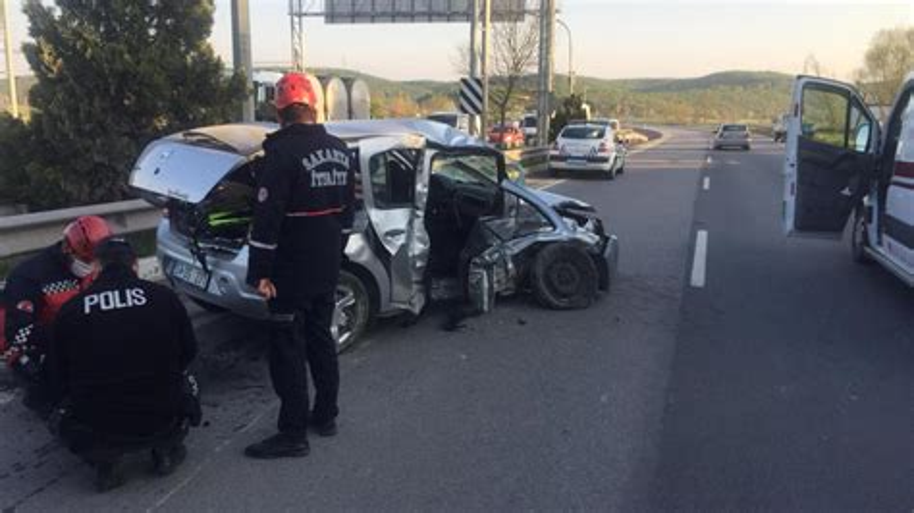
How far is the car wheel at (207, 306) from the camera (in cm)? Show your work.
Edges: (187, 297), (226, 311)
True size ≈ 30.9 cm
Size in the image = √((226 − 187)² + (311 − 297)²) = 41 px
Focal length ≈ 870 px
Depth = focal length × true size ÷ size in the image = 870 × 30.9 ÷ 41 = 655.7 cm
